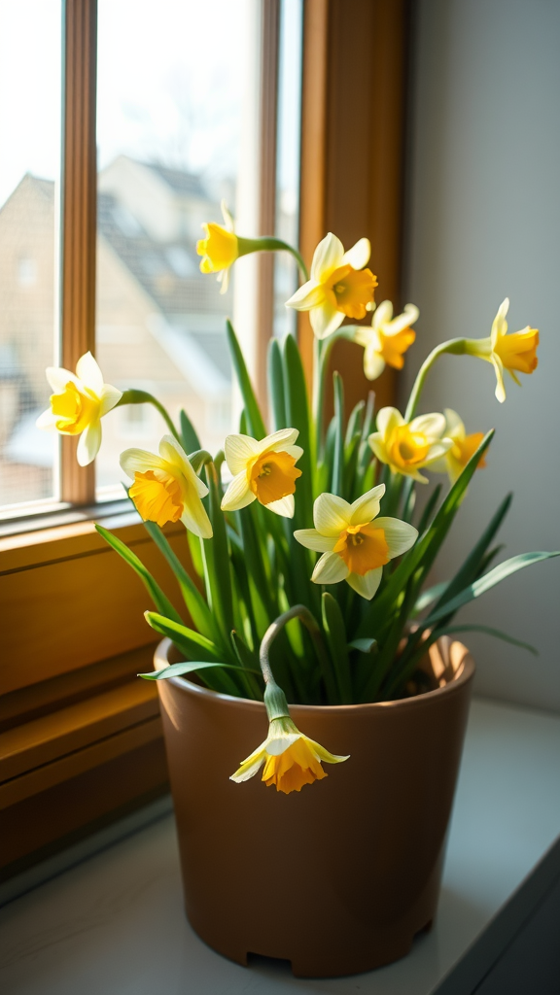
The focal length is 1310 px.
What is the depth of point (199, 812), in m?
0.69
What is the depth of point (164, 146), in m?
0.88
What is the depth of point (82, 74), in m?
0.78
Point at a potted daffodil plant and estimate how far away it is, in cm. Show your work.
Location: (314, 622)
Edges: (314, 975), (320, 246)
Span in pixels = √((320 − 314)² + (975 − 246)²) = 729 px
Physical span ≈ 38.4 cm
Distance = focal length × physical span / span in pixels = 1310 × 38.4 / 729 = 69.0 cm
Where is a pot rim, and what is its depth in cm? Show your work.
Location: (246, 702)
Edges: (157, 669), (458, 690)
Span in pixels = √((458 − 157)² + (690 − 669)²) = 302 px
Physical span ≈ 16.1 cm
Distance = focal length × physical span / span in pixels = 1310 × 16.1 / 302 = 69.8 cm
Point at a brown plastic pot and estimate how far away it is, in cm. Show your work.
Location: (317, 834)
Edges: (186, 894), (464, 736)
Span in pixels = √((464 − 186)² + (894 − 736)²) = 320 px
Physical span ≈ 16.5 cm
Distance = focal length × physical span / span in pixels = 1310 × 16.5 / 320 = 67.5 cm
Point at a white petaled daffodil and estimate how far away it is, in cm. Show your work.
Location: (355, 540)
Edges: (297, 540), (415, 539)
Span in pixels = √((415 − 297)² + (540 − 539)²) = 118 px
Physical span ≈ 5.7 cm
Distance = focal length × physical span / span in pixels = 1310 × 5.7 / 118 = 63.3 cm
